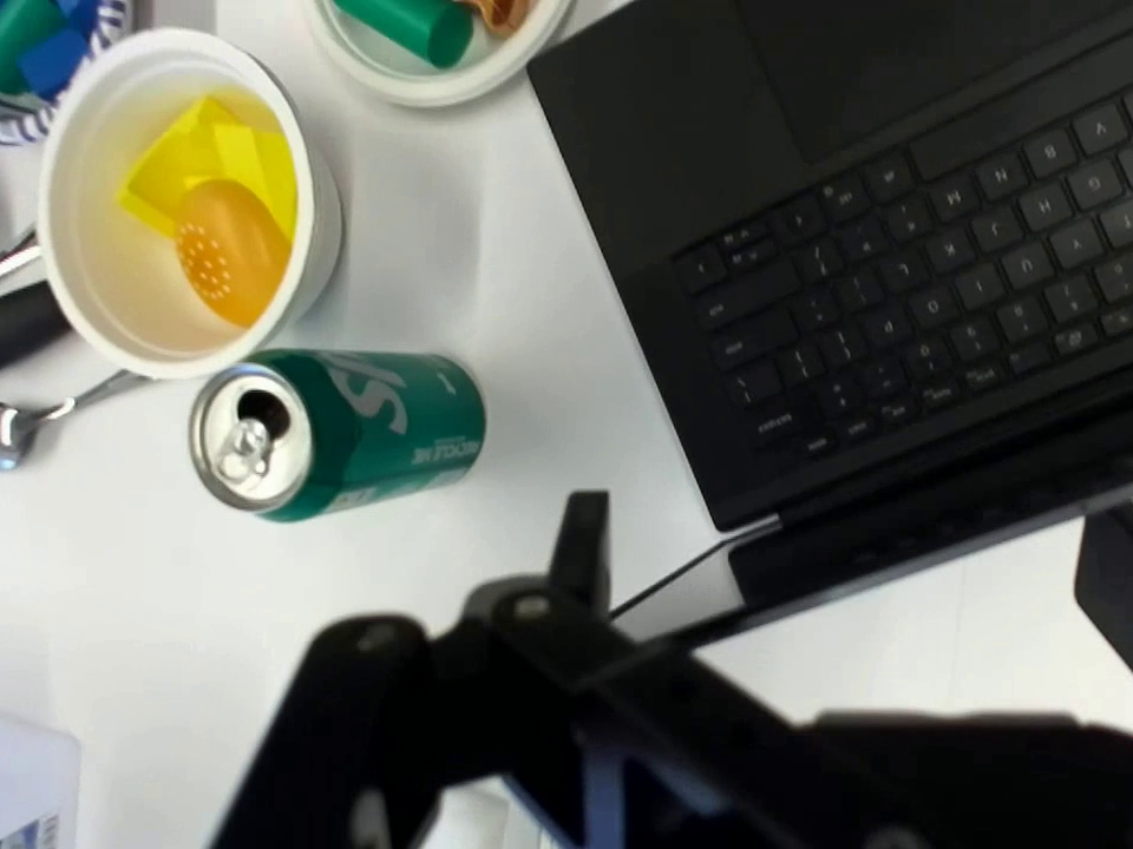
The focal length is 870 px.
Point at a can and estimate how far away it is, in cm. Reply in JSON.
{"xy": [333, 432], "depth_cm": 30.9}
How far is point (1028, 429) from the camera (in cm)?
34.3
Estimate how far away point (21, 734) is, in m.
0.509
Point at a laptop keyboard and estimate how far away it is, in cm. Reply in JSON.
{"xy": [904, 290], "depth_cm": 35.3}
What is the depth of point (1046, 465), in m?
0.329
